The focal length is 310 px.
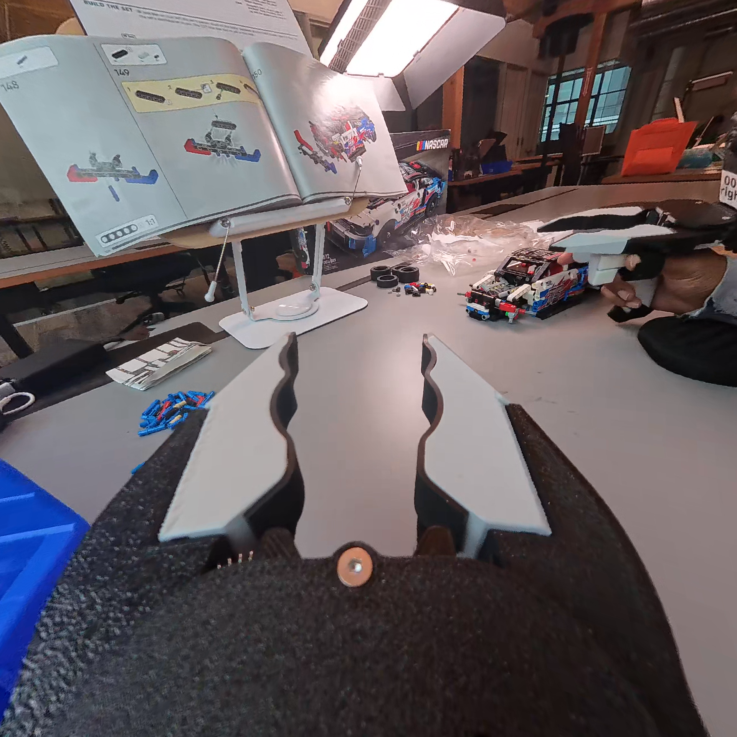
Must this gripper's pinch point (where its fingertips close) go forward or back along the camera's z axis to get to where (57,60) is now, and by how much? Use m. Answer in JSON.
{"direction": "forward", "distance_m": 0.147}

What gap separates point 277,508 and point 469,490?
0.140 ft

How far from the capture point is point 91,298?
326.9 cm

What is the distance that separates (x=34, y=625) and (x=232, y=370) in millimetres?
281

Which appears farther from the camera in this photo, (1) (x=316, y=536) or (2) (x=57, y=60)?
(2) (x=57, y=60)

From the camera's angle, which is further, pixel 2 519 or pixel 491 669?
pixel 2 519

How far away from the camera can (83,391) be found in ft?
1.28

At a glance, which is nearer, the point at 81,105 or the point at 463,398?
the point at 463,398

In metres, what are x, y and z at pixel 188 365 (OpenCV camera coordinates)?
(-0.245, -0.004, 0.420)

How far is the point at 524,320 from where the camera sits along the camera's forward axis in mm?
444

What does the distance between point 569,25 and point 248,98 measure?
19.545 feet

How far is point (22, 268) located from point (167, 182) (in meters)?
1.59

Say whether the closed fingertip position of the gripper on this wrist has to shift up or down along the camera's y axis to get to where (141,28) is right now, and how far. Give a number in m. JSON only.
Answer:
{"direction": "up", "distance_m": 0.359}

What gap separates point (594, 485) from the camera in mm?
220

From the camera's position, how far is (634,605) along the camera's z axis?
0.05m

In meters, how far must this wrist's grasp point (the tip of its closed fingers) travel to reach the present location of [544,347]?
0.31

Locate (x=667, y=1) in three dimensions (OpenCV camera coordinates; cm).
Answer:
(428.1, -524.8, 442.4)

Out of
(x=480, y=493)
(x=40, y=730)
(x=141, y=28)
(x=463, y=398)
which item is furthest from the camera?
(x=141, y=28)

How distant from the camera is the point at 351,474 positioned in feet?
0.81

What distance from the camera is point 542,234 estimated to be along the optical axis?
0.66 meters

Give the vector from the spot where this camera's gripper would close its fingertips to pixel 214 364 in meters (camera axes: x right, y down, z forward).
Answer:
(-0.208, 0.010, 0.264)

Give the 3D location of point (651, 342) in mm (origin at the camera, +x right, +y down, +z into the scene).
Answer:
(312, -28, 340)

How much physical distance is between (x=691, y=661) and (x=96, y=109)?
0.60 meters

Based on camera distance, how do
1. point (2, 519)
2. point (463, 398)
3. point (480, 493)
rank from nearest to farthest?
point (480, 493) → point (463, 398) → point (2, 519)

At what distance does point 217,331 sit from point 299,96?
1.174ft

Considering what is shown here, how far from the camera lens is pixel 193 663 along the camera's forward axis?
0.136 ft

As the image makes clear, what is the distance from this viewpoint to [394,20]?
0.53 metres
